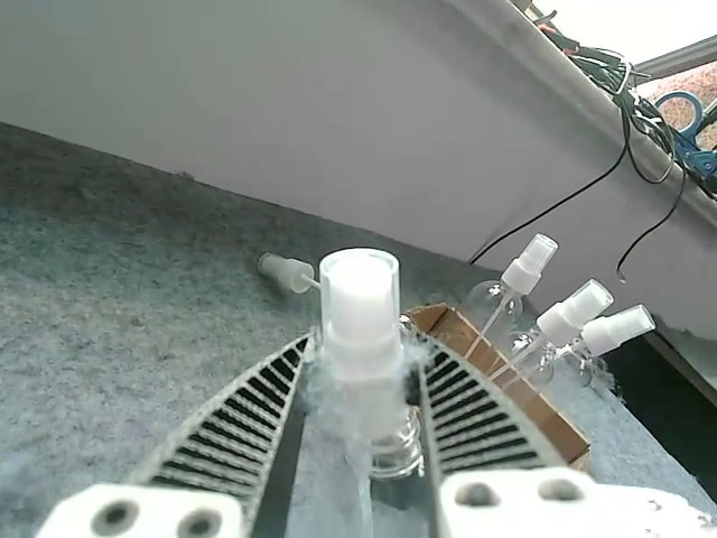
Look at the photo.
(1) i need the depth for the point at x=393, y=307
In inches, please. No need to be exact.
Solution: 4
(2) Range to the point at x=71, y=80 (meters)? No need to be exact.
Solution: 0.35
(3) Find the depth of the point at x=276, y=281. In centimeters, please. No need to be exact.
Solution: 40
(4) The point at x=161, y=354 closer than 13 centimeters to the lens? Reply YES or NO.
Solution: NO
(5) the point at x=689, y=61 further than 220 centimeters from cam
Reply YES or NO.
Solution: NO
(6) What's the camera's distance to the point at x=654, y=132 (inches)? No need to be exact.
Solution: 33
